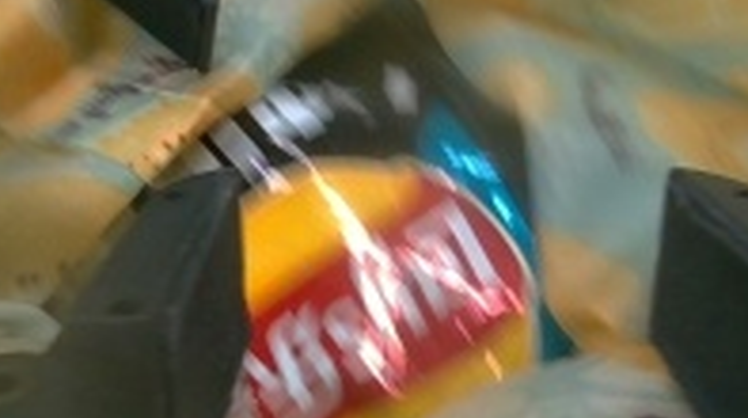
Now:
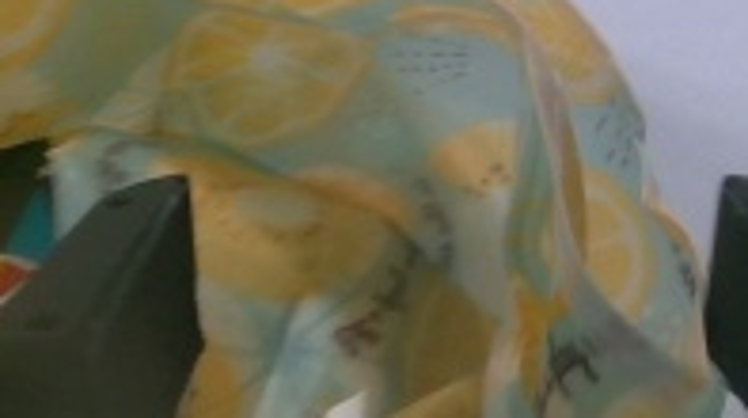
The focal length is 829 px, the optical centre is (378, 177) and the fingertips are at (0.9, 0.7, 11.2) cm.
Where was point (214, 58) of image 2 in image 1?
out of view
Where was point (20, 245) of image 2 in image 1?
[428, 147]
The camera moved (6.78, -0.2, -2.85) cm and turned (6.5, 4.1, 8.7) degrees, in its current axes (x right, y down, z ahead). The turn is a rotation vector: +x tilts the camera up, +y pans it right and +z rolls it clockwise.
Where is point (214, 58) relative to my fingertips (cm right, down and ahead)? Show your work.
In image 1: out of view, so can't triangulate
Depth by eye ≈ 16.1 cm
Right of the camera = (x - centre x) × depth / focal length = (214 - 378) × 16.1 / 829 = -3.2 cm
Down from the camera = (y - centre y) × depth / focal length = (58 - 177) × 16.1 / 829 = -2.3 cm
From the fingertips = (right, down, depth) - fingertips = (-3.2, -2.3, 16.1) - (0.9, 0.7, 11.2) = (-4.1, -3.0, 4.9) cm
Would closing now pinch that exact spot? no
